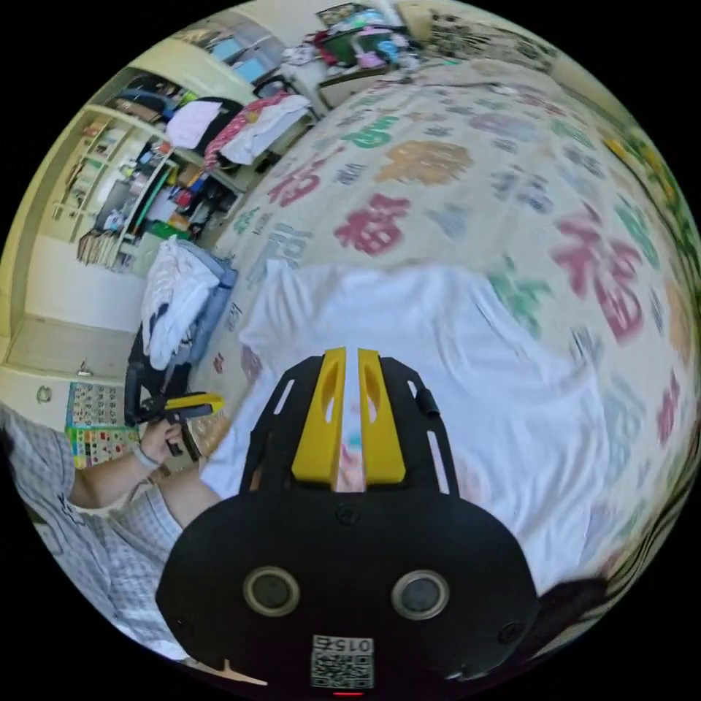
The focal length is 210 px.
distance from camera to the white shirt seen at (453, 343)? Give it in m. I'd estimate 0.222m.
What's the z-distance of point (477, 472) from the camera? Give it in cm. Maybe 19.1cm.
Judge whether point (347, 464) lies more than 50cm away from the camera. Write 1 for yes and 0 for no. 0
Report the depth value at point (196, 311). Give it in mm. Approximately 341mm.
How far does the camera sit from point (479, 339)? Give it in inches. Its depth is about 8.2in.
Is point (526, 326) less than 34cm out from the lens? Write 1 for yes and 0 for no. 1
